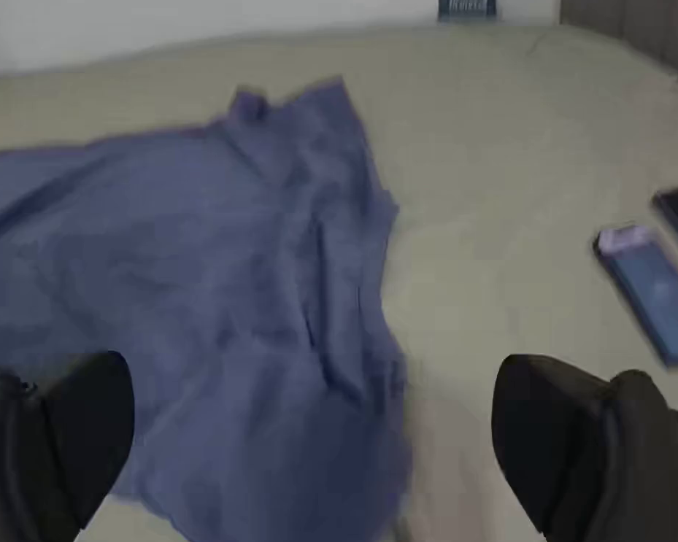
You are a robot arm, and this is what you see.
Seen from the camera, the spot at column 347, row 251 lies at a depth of 355 millimetres.
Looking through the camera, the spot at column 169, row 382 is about 281 millimetres away.
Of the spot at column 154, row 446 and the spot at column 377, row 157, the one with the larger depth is the spot at column 377, row 157.
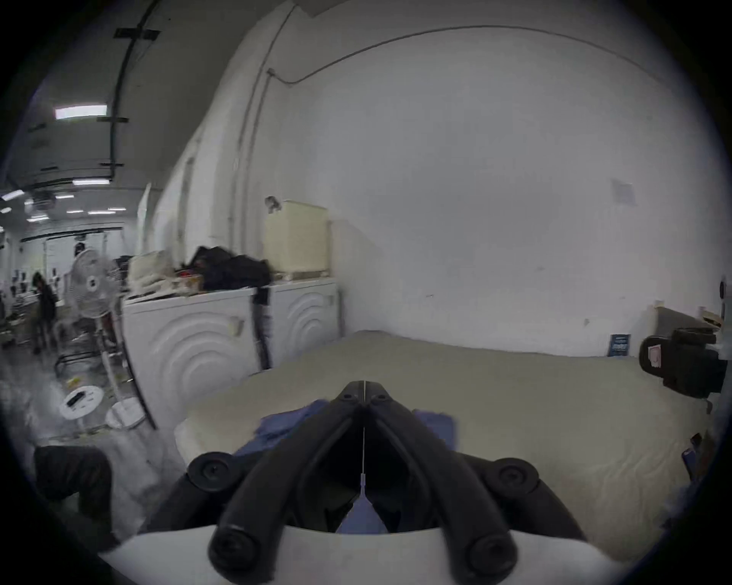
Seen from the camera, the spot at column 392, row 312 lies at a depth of 1376 millimetres.
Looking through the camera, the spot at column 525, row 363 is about 847 millimetres away.
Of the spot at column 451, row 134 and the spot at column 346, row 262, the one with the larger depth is the spot at column 346, row 262.
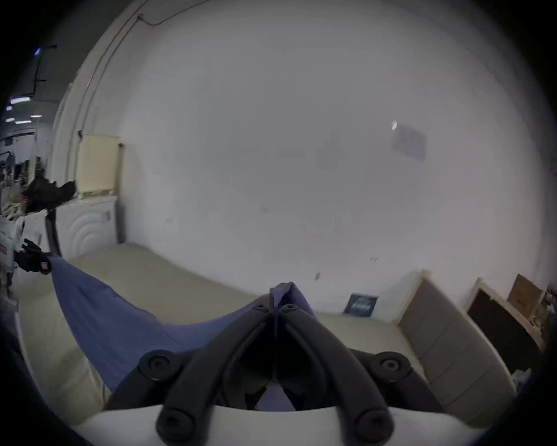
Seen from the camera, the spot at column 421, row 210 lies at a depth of 661 millimetres.
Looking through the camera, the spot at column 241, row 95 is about 702 millimetres away.
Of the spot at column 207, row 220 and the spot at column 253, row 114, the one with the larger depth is the spot at column 207, row 220.
